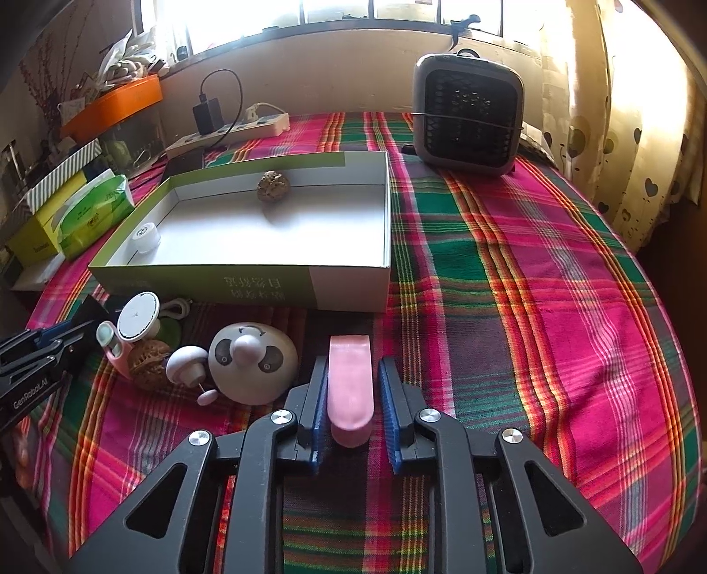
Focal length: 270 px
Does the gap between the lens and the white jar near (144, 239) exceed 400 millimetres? no
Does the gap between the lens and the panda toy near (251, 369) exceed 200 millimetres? no
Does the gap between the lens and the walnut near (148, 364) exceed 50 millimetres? yes
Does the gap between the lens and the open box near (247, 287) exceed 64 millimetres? yes
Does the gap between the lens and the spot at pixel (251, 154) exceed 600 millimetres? no
